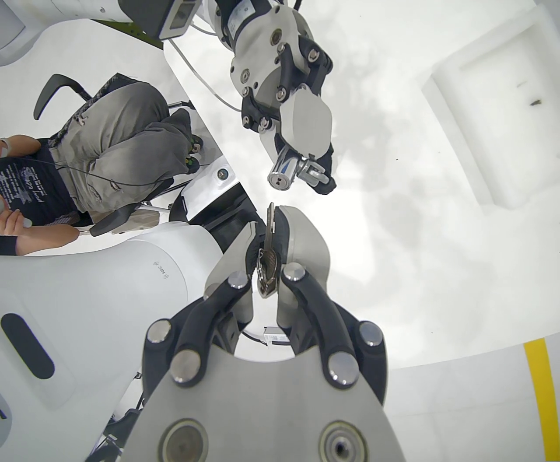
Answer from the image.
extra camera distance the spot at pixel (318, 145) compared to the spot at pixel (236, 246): 2.1 inches.
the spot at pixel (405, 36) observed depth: 12.3 inches.
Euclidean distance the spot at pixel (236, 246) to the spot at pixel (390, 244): 16.3 inches.
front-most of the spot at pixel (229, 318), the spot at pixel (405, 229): The spot at pixel (229, 318).
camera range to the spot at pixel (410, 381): 46.5 inches.
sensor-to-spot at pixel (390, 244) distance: 16.7 inches.
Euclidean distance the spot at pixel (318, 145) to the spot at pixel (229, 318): 5.5 inches.
